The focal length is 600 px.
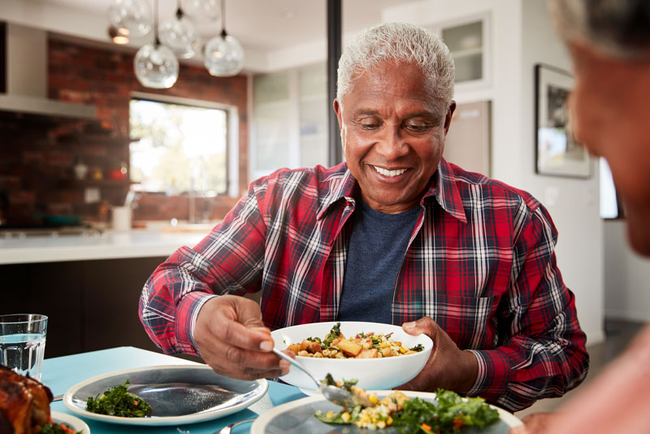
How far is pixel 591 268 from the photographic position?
4.95 metres

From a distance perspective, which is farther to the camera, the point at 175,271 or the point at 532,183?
the point at 532,183

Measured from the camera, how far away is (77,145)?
18.3ft

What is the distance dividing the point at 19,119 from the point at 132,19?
261cm

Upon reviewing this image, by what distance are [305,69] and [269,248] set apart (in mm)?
5257

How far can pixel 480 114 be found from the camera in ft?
14.3

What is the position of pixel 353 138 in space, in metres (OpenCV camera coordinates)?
(0.06, -0.17, 1.32)

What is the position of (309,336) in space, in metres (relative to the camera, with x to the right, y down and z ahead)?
(-0.03, 0.23, 1.13)

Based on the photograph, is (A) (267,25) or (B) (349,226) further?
(A) (267,25)

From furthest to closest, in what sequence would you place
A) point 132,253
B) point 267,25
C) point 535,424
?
point 267,25 > point 132,253 > point 535,424

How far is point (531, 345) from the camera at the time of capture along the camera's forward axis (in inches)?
49.9

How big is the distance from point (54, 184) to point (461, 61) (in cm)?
373

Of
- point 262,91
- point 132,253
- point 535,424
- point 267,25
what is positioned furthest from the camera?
point 262,91

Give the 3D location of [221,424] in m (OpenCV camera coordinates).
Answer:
(-0.15, 0.30, 0.86)

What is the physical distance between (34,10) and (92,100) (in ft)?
3.25

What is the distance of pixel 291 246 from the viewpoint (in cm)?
144

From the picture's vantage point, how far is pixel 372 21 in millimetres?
5477

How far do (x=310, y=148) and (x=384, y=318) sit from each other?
520 cm

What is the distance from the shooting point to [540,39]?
4.41m

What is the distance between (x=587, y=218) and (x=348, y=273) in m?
4.11

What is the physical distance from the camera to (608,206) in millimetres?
6426

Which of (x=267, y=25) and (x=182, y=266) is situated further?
(x=267, y=25)

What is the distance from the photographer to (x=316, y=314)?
54.9 inches
